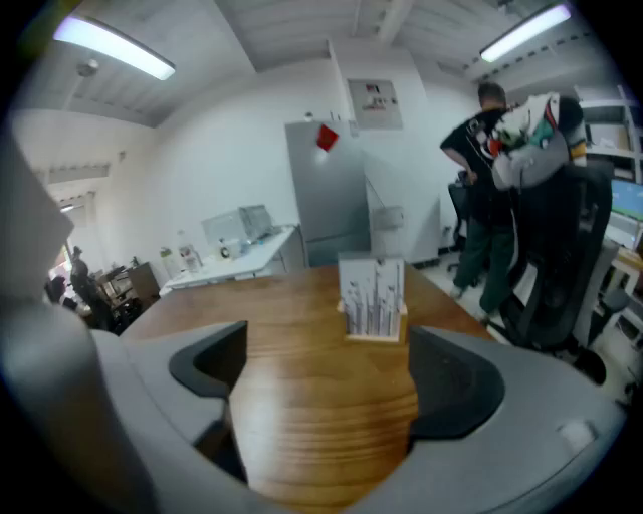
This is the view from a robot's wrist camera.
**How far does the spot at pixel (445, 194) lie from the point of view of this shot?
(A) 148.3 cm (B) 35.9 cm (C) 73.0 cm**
(A)

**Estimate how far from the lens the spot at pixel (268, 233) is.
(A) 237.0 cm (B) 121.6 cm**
(B)

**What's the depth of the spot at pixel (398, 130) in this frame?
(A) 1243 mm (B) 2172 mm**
(A)

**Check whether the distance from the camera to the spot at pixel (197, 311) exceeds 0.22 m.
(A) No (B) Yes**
(B)

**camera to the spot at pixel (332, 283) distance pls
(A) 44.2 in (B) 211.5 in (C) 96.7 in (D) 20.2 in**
(D)

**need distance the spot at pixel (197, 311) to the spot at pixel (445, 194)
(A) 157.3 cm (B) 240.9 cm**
(B)

